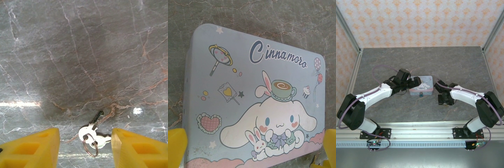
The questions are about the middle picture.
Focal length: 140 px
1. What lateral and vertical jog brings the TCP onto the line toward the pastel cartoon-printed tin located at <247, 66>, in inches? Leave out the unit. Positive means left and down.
(0.3, -1.3)
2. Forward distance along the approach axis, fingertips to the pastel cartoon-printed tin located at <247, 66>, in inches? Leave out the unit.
2.0
